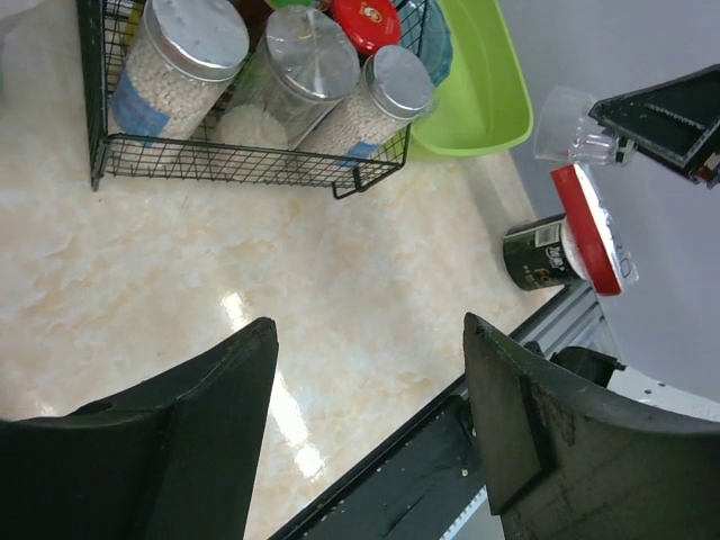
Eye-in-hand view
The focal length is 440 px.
To be placed on the rack at [118, 154], does the red-lidded jar at [368, 21] have to go down or up in the frame?
=> down
Which way across the photo must the red-lidded jar at [368, 21] be dragged so that it reaches the rack at [118, 154]? Answer right or left.
=> left
In the frame, are the jaws right or left of the grain jar at [188, 50]?
=> right
To get to the red-lidded jar at [368, 21], which way along the depth axis does the grain jar at [188, 50] move, closer to the camera or farther from it?
=> farther
Looking at this image, if the gripper moves 300 millimeters forward, will the fingertips travel beyond the rack at [118, 154]? Yes or no?
=> Yes
